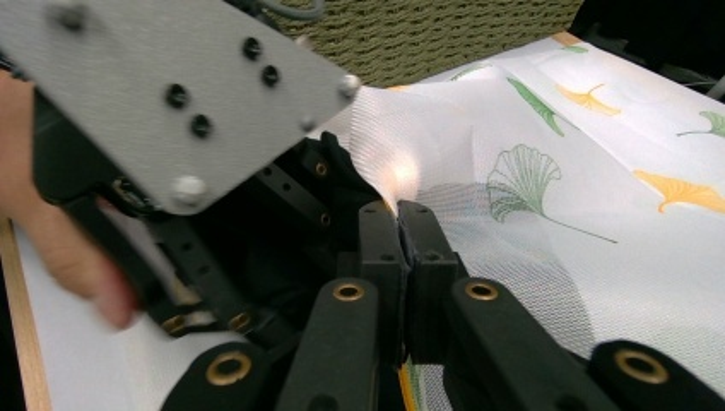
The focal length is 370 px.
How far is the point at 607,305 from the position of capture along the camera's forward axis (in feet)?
0.700

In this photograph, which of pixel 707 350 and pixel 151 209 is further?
pixel 707 350

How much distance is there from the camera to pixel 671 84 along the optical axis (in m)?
0.382

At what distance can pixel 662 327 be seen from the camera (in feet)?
0.679

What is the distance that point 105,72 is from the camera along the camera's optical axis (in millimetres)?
73

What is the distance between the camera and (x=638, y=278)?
228 millimetres

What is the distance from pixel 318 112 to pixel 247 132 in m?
0.024

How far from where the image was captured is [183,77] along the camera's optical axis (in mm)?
82

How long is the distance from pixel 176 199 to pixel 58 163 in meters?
0.047

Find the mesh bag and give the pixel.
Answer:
(548,172)

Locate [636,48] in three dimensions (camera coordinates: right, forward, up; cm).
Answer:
(129.3, 173.3, 73.4)

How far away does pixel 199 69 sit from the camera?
8.4 cm

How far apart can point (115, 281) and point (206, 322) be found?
0.103 ft

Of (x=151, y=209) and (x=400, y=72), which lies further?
(x=400, y=72)

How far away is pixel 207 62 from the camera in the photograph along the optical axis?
8.4cm

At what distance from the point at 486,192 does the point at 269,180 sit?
0.168 m

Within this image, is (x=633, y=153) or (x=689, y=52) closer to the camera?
(x=633, y=153)

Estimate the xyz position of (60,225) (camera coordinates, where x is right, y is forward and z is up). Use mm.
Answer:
(-92, 113, -6)
